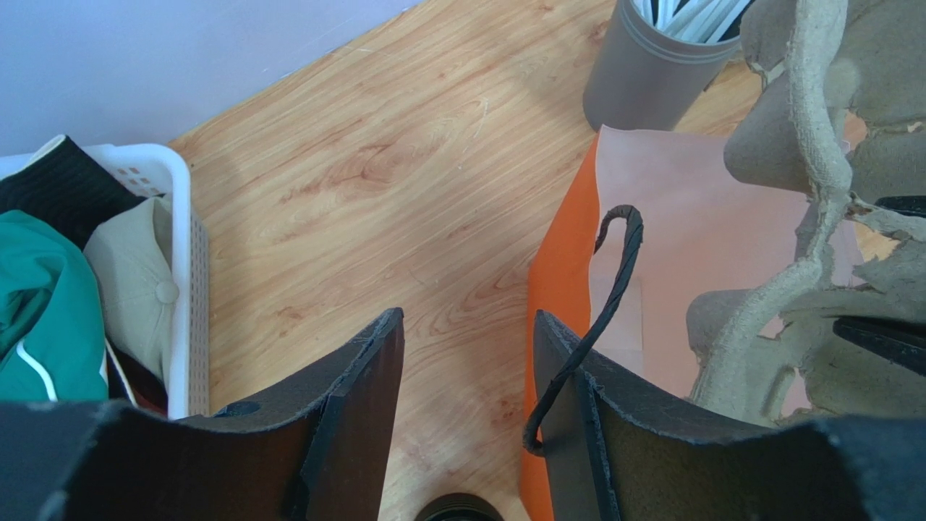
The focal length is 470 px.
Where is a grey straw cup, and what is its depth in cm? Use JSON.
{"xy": [654, 69], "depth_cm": 38.3}
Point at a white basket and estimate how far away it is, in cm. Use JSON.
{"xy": [146, 167], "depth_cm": 39.2}
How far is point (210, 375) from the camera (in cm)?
44.3
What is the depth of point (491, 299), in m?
0.46
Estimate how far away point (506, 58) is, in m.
0.53
